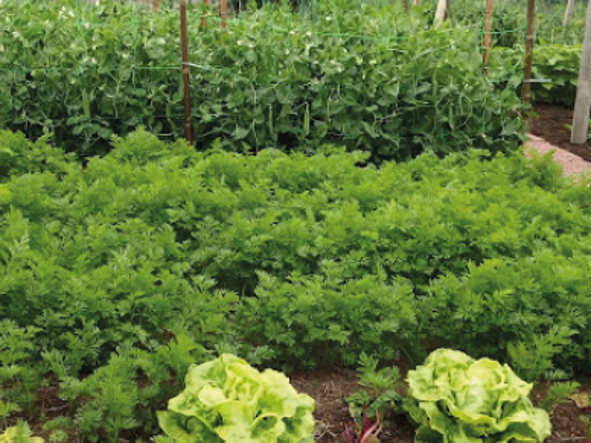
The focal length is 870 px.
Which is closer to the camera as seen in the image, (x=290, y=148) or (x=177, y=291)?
(x=177, y=291)

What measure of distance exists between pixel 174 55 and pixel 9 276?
316 cm

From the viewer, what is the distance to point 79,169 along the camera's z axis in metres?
4.75

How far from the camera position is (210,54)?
6.07 metres

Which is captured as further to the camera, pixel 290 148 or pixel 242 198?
pixel 290 148

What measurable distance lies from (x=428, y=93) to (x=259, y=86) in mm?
1203

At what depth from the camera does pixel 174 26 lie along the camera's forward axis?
633 cm

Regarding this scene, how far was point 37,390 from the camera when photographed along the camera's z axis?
3.18 m

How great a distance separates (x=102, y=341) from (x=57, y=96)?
3179 mm

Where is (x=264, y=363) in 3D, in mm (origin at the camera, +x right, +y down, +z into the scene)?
(-129, 580, 3575)

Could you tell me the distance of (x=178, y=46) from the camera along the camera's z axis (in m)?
6.10

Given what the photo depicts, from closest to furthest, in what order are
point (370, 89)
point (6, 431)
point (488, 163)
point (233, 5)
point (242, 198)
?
point (6, 431), point (242, 198), point (488, 163), point (370, 89), point (233, 5)

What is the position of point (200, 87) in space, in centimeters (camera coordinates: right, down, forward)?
(-67, -94, 607)

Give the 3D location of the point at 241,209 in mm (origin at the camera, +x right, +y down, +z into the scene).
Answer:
(-262, -59, 4207)

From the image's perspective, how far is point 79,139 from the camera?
5.99 metres

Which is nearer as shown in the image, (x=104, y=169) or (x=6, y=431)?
(x=6, y=431)

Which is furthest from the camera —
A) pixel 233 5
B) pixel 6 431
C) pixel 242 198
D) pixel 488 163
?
pixel 233 5

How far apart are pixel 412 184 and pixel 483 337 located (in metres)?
1.24

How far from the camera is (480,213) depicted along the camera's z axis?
13.0 ft

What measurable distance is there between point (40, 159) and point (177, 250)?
5.43 feet

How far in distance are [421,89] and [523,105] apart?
2.79 ft

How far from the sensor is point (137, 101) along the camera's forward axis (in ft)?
19.4

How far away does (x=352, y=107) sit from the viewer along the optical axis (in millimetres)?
6059
